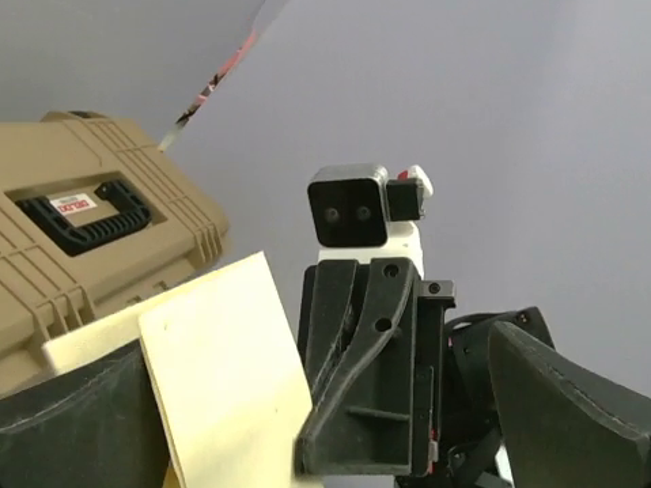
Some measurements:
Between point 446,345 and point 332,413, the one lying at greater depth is point 446,345.
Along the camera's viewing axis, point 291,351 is 18.4 cm out.
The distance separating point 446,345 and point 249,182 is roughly 61.7 cm.
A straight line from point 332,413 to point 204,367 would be 7.2 cm long.
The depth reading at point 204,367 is 13.7 cm.
